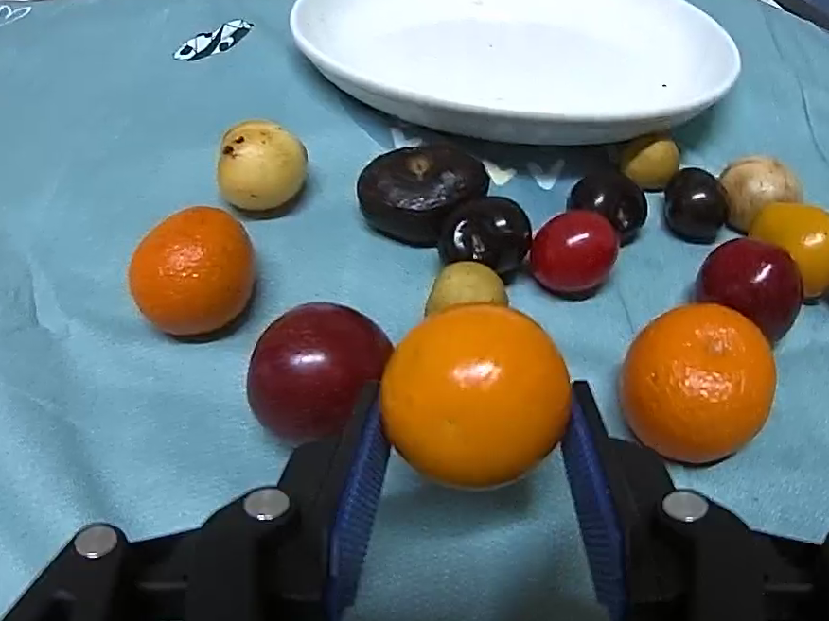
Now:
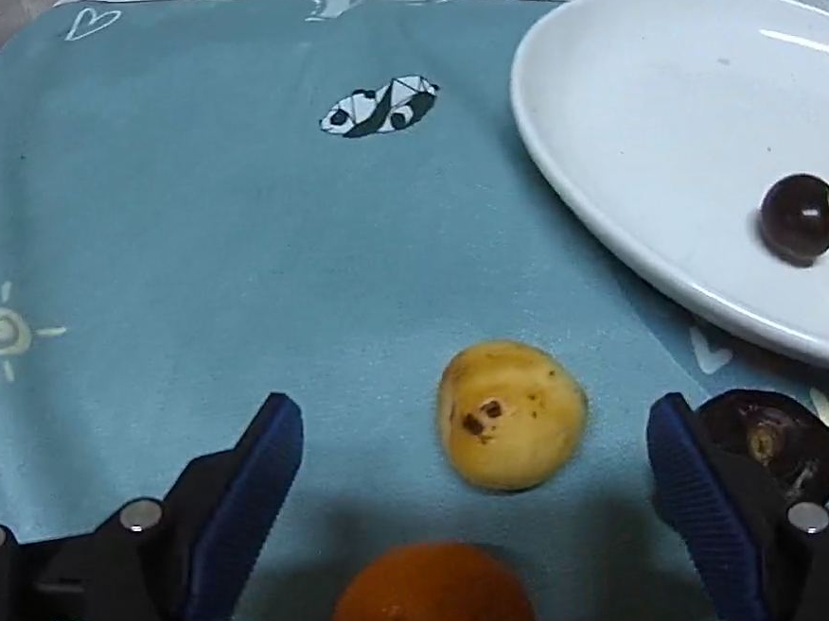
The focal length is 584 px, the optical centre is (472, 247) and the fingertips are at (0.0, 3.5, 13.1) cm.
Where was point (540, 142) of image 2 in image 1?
[300, 32]
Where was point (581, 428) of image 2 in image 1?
[301, 165]
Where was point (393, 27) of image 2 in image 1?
out of view
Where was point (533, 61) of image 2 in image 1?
[313, 0]
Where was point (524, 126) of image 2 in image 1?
[295, 32]
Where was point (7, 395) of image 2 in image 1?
out of view
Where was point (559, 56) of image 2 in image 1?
out of view
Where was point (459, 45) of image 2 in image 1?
[274, 5]
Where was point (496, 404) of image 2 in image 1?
[241, 137]
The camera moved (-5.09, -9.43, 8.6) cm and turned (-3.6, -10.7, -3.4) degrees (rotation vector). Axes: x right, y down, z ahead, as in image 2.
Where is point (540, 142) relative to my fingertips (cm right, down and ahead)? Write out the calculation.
Same point in image 1: (300, 32)
Lens distortion: too large to triangulate
Depth ≈ 18.4 cm
Right of the camera = (x − centre x) × depth ÷ focal length = (540 − 472) × 18.4 ÷ 584 = 2.1 cm
Down from the camera = (y − centre y) × depth ÷ focal length = (142 − 247) × 18.4 ÷ 584 = -3.3 cm
From the fingertips = (right, down, depth) − fingertips = (2.1, -3.3, 18.4) − (0.0, 3.5, 13.1) = (2.1, -6.8, 5.3) cm
Would closing now pinch that exact spot? no
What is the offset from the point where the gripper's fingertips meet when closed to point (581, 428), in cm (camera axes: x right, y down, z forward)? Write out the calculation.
Same point in image 1: (301, 165)
Lens distortion: small
Corrected for the turn = (301, 165) rotated by (3.6, 10.7, 3.4) degrees = (419, 124)
Parallax in y = 124 − 428 = -304 px
Pixels from centre = 124 − 247 = -123 px
Depth = (focal length × move down − pixels from centre × move ahead) ÷ parallax = (584 × (-9.43) − (-123) × 8.6) ÷ (-304) = (-5507.12 − (-1057.8)) ÷ (-304) = -4449.32 ÷ (-304) = 14.6 cm
Right of the camera ≈ 2.9 cm
Down from the camera ≈ 4.8 cm
From the fingertips = (right, down, depth) − fingertips = (2.9, 4.8, 14.6) − (0.0, 3.5, 13.1) = (2.9, 1.3, 1.5) cm
Would closing now pinch that exact spot? maybe
